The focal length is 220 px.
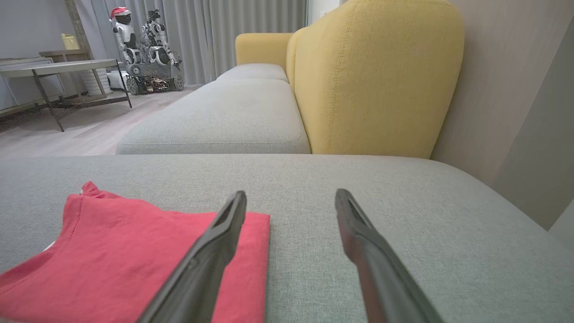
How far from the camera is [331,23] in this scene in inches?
20.38

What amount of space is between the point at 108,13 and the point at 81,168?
3.962 metres

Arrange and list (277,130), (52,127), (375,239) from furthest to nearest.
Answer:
(52,127), (277,130), (375,239)

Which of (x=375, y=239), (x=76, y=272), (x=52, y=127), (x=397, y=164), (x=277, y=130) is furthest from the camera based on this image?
(x=52, y=127)

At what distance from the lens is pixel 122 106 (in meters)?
2.264

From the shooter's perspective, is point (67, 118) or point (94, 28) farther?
point (94, 28)

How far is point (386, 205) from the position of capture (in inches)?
11.69

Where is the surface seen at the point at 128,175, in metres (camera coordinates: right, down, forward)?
(-0.257, -0.007, 0.354)

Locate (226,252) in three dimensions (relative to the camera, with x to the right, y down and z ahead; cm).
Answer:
(-2.3, 2.7, 8.2)

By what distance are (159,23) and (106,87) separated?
108.7 cm

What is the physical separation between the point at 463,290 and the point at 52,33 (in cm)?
388.3

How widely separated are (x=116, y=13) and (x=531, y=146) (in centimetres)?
416.2

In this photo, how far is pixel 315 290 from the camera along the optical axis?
0.636 ft

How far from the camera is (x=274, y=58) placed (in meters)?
2.568

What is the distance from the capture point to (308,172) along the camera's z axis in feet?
1.215

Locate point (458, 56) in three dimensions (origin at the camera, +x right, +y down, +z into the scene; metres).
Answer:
(0.364, -0.261, 0.455)

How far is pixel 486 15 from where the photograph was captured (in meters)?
0.432

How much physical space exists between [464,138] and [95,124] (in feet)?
7.899

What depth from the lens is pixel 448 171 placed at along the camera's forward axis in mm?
422

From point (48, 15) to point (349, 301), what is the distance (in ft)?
12.666

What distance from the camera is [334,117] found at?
0.532 metres

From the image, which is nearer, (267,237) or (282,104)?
(267,237)

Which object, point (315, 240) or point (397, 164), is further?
point (397, 164)
